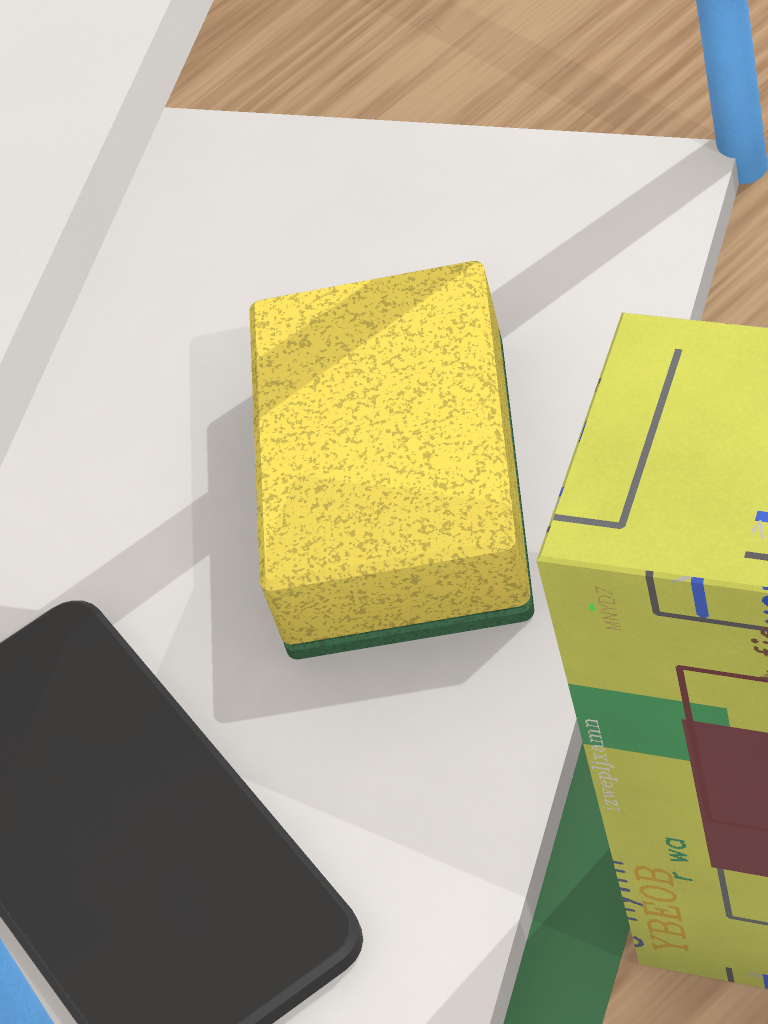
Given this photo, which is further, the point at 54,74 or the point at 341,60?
the point at 341,60

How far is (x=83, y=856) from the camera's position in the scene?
675 mm

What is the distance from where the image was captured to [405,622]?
27.53 inches

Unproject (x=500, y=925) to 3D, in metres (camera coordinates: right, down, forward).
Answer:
(0.028, 0.100, 0.649)

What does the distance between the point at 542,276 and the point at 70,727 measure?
0.195 meters

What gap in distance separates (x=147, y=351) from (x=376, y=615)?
0.139 m

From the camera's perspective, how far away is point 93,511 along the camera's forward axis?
2.483 ft

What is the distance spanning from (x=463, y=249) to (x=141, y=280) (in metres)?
0.099

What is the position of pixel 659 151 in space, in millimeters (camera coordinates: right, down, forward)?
(83, -108, 801)

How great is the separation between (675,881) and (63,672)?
0.189 metres

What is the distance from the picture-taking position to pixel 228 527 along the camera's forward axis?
743mm

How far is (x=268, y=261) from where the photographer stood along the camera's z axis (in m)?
0.805

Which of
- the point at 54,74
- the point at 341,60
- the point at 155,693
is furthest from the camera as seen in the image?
the point at 341,60

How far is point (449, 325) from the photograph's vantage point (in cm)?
72.7

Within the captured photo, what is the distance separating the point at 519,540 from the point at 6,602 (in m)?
0.150

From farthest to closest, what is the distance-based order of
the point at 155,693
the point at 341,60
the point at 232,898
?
the point at 341,60 → the point at 155,693 → the point at 232,898

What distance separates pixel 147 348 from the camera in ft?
2.599

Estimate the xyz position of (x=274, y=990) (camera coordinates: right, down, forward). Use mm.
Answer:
(-26, 115, 641)

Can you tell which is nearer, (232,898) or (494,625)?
(232,898)

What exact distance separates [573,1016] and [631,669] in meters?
0.135

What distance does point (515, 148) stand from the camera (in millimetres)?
813

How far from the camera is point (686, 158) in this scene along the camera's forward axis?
79.6 centimetres
